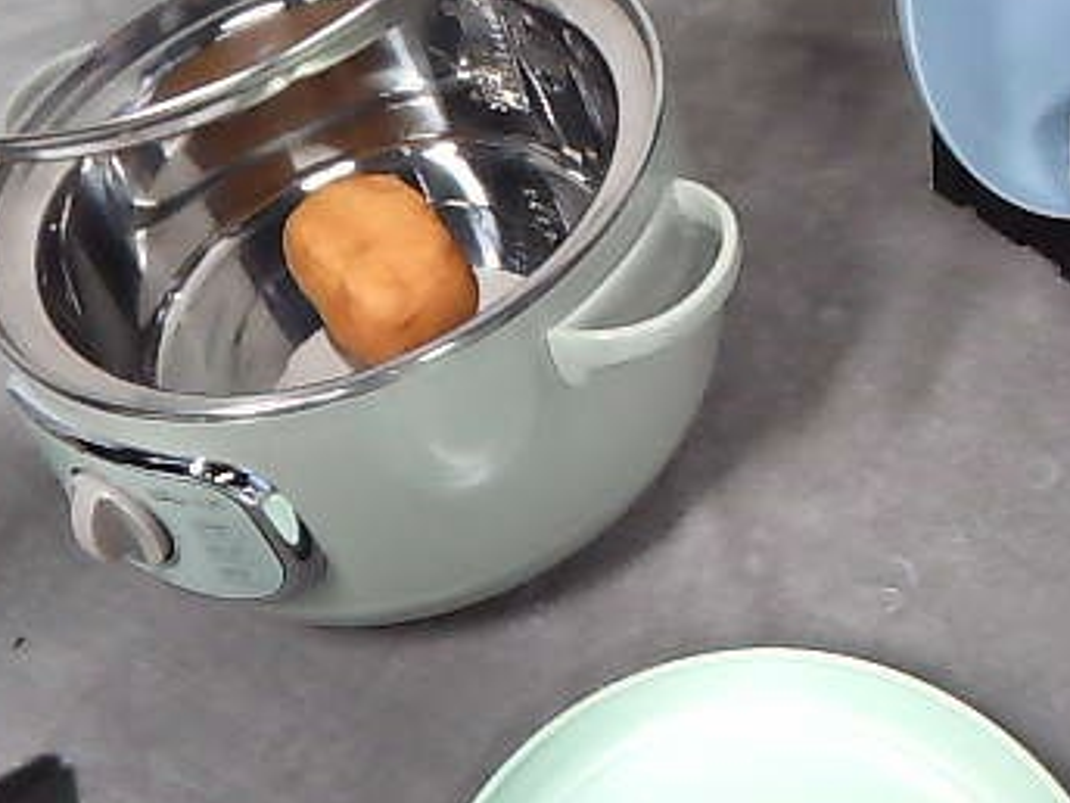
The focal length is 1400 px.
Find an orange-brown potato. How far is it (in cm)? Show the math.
Position in the image: (377, 262)
Endpoints: (316, 301), (444, 224)
Apparent span = sqrt((444 - 316)**2 + (301 - 224)**2) = 149 px
Physical span ~ 5.2 cm
Distance = focal length * physical span / apparent span = 1400 * 5.2 / 149 = 48.9 cm
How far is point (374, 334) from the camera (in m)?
0.480
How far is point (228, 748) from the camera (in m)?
0.489
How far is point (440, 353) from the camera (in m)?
0.393
